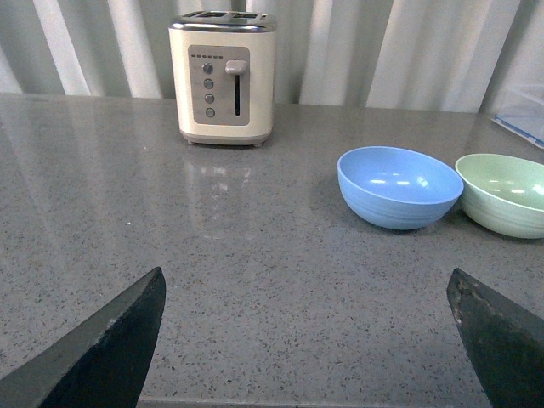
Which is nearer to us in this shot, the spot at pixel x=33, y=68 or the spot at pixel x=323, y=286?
the spot at pixel x=323, y=286

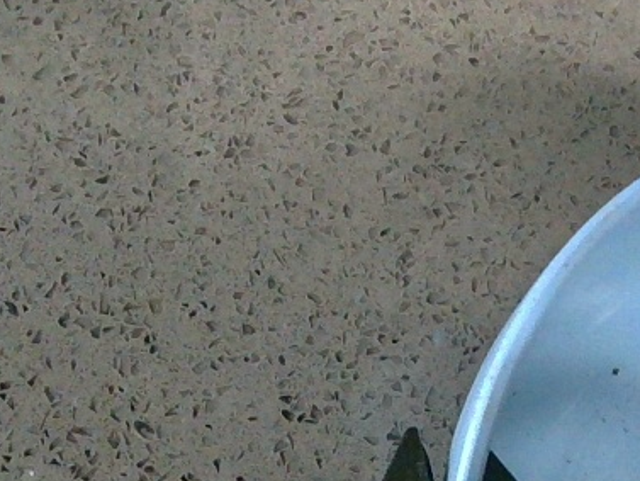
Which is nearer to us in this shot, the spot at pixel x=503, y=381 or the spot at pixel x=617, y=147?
the spot at pixel x=503, y=381

